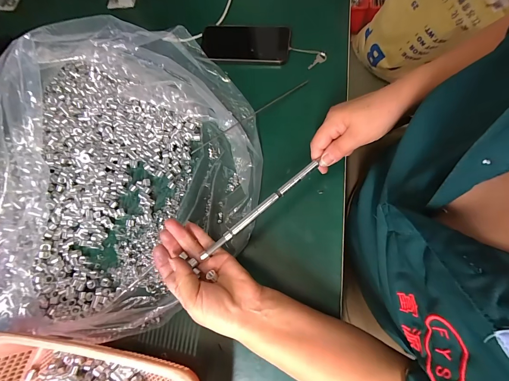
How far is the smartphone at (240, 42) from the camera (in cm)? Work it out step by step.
Edge pixels: (200, 43), (289, 46)
True span across the line of sight ~ 16.0 cm
Span in pixels = sqrt((289 - 200)**2 + (46 - 43)**2) = 89 px
Focal length ~ 260 px
Depth = focal length * true span / span in pixels = 260 * 16.0 / 89 = 46.7 cm
